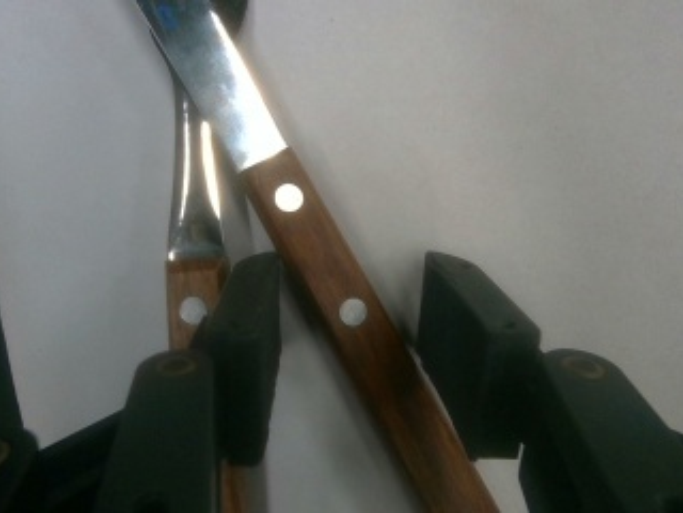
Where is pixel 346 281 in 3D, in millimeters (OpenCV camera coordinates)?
(1, 5, 98)

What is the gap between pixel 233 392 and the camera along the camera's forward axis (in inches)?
2.66

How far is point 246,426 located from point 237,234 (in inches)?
1.93

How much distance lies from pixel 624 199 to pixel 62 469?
123 mm

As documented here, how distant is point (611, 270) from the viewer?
0.371 feet

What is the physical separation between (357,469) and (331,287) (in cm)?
4.8

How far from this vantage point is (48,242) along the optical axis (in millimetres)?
105

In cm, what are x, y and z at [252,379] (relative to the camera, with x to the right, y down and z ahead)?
(-1.3, 1.8, 6.7)

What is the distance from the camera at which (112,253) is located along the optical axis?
0.349ft

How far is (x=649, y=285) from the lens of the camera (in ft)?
0.374

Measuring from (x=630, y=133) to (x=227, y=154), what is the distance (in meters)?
0.092

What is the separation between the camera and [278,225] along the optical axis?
0.318 feet

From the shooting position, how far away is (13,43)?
102 millimetres

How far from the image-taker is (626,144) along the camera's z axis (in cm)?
11.1

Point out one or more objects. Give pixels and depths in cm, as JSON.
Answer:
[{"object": "knife", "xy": [327, 278], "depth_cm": 9.8}]
